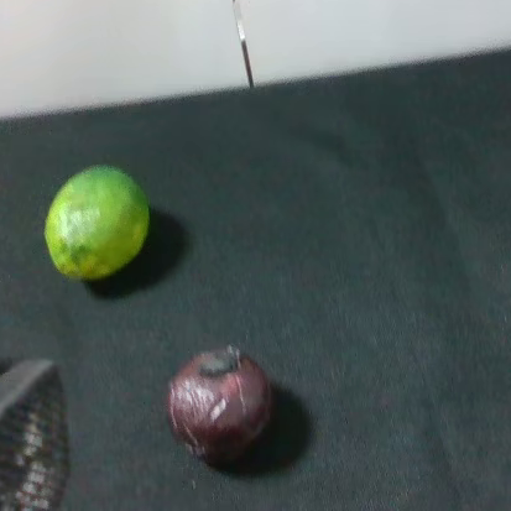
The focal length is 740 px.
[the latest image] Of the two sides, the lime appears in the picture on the left.
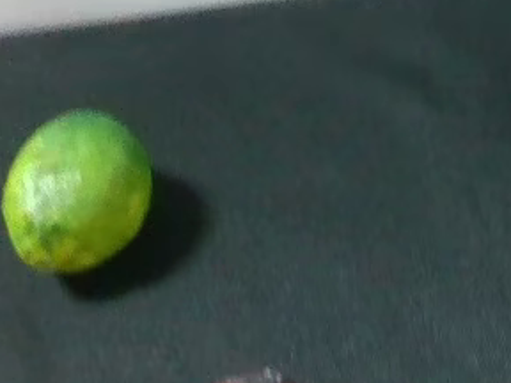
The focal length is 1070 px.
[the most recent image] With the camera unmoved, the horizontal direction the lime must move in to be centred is right.
